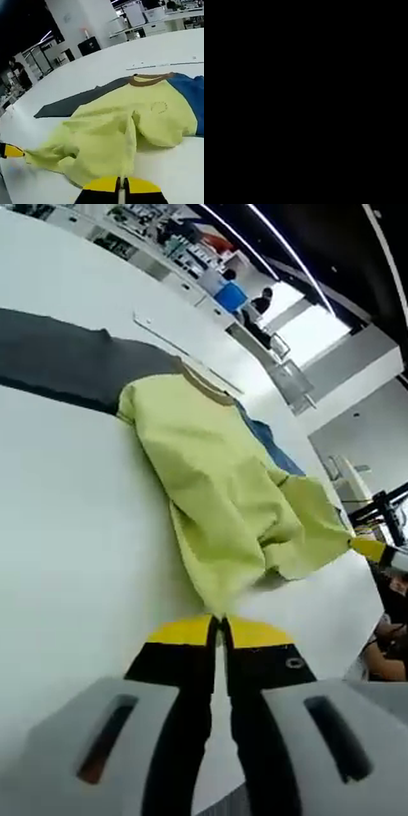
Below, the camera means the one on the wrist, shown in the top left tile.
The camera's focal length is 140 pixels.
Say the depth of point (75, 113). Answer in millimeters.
385 mm

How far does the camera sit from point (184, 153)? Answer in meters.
0.161 m

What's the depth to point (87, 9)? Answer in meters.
2.415 m

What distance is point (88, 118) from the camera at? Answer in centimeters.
34.7 cm

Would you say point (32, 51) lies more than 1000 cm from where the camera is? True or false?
False

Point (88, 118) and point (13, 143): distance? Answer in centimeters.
37.9 cm

